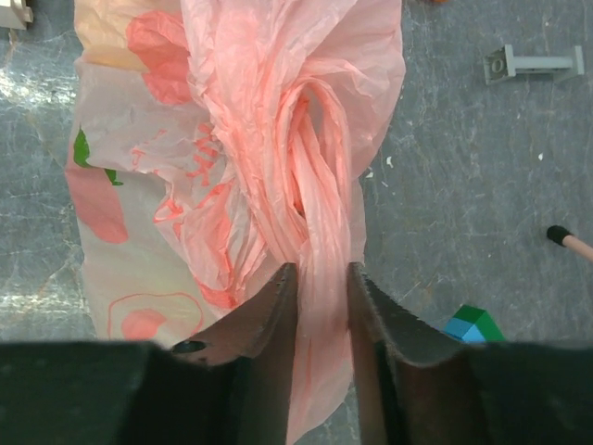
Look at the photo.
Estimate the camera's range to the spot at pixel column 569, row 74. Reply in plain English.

From the look of it, the spot at pixel column 569, row 74 is 42.7 cm from the camera.

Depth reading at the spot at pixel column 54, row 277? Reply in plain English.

The camera's distance to the spot at pixel column 54, row 277 comes out to 29.2 cm.

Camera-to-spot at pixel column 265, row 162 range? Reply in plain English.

The depth at the spot at pixel column 265, row 162 is 13.1 cm.

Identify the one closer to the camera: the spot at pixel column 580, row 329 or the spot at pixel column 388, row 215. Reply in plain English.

Between the spot at pixel column 580, row 329 and the spot at pixel column 388, row 215, the one that comes first in depth is the spot at pixel column 388, row 215.

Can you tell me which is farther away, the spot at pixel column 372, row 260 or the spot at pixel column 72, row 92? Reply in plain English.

Seen from the camera, of the spot at pixel column 372, row 260 and the spot at pixel column 72, row 92 the further one is the spot at pixel column 372, row 260.

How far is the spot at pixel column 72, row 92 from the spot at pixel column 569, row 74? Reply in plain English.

In the real scene, the spot at pixel column 72, row 92 and the spot at pixel column 569, row 74 are separated by 49.0 cm, point to point.

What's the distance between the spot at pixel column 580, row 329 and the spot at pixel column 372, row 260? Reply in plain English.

From the spot at pixel column 580, row 329 to the spot at pixel column 372, row 260 it is 30.1 cm.

